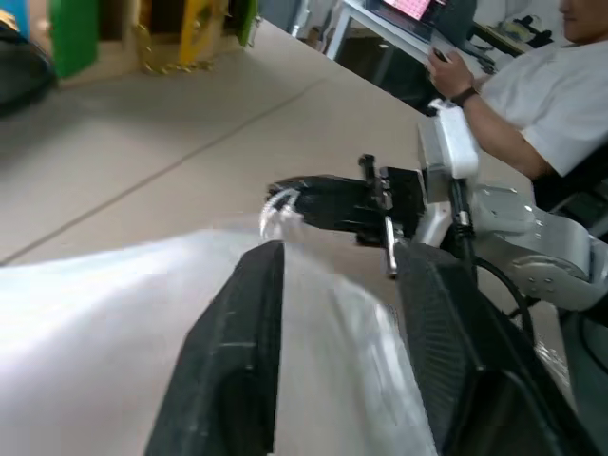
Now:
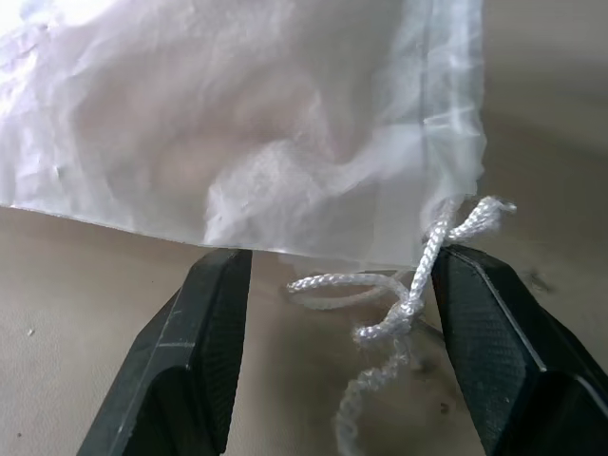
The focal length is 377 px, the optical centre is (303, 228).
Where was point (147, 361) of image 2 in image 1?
on the gripper
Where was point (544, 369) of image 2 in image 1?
on the gripper
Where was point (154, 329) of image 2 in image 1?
on the gripper
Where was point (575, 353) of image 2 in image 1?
on the gripper
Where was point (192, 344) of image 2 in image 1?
on the gripper
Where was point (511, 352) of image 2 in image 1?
on the gripper
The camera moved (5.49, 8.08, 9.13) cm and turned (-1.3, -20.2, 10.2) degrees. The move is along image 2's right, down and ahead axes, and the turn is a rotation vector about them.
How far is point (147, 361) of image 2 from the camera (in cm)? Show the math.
Same point in image 1: it moves with the camera, so can't triangulate
Depth by eye: about 6.1 cm
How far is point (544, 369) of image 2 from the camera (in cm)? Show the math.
Same point in image 1: it moves with the camera, so can't triangulate
Depth by eye: about 5.8 cm
